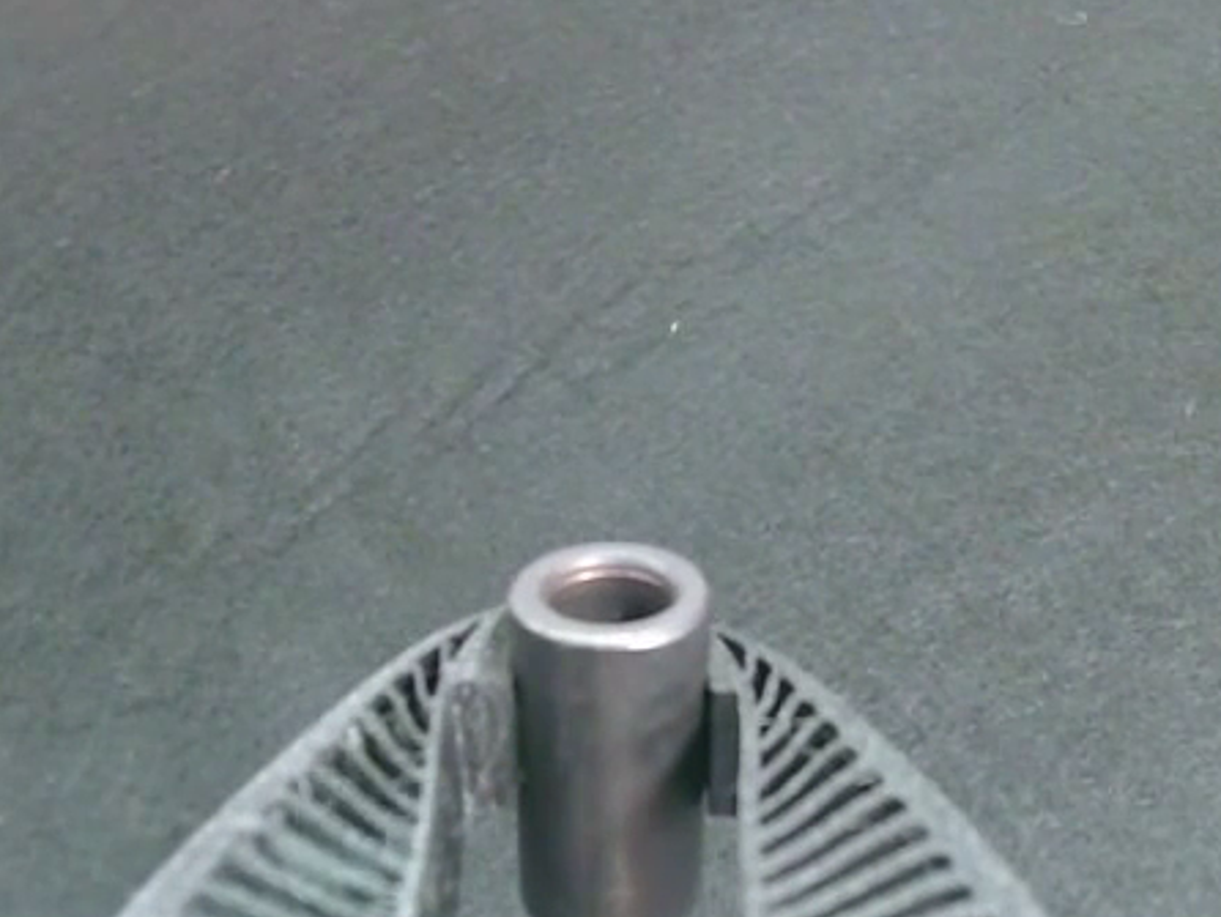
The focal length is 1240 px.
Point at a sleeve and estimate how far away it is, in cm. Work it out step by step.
Location: (609, 765)
Opposite edges: (518, 744), (704, 744)
Apparent size = 704 - 518 = 186 px
Actual size ≈ 1.8 cm
Distance from the camera = focal length × actual size / apparent size = 1240 × 1.8 / 186 = 12.0 cm
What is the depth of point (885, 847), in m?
0.097
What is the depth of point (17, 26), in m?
0.301
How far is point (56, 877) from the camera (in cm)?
18.8
